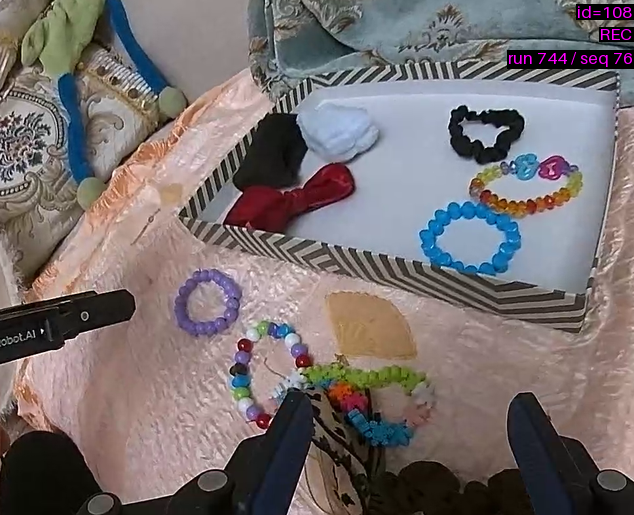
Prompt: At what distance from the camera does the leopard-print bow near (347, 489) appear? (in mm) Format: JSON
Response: {"result_mm": 151}

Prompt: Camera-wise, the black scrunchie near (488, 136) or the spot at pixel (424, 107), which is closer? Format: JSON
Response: {"result": "black scrunchie near (488, 136)"}

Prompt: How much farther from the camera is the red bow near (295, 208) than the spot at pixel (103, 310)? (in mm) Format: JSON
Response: {"result_mm": 104}

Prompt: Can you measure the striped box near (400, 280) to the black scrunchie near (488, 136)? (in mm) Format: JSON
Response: {"result_mm": 157}

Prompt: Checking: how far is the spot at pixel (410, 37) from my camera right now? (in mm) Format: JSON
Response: {"result_mm": 420}

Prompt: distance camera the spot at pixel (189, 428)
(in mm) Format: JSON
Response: {"result_mm": 240}

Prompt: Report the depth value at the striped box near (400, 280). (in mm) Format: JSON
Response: {"result_mm": 227}

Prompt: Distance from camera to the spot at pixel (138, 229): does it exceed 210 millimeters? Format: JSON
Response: {"result": true}

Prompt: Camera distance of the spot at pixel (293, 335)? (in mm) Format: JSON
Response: {"result_mm": 249}

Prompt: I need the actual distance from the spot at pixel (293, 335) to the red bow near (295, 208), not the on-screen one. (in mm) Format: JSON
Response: {"result_mm": 109}

